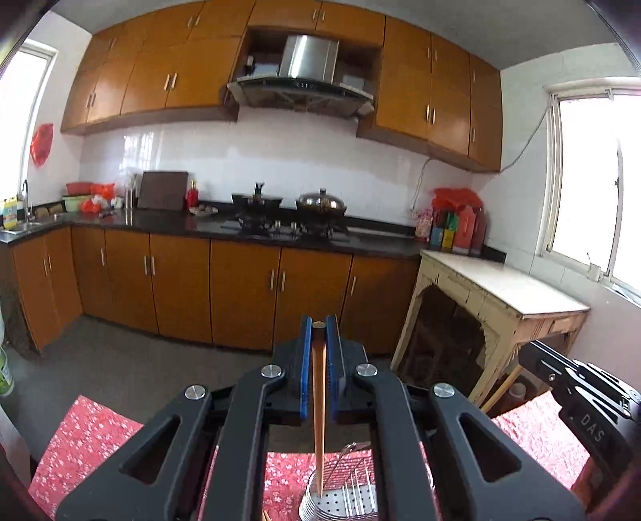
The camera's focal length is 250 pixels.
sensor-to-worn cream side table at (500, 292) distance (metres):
0.72
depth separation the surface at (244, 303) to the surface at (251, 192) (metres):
0.37
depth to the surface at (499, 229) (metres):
1.51
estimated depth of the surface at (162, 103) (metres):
1.07
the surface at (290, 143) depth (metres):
1.60
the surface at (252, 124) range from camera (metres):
1.52
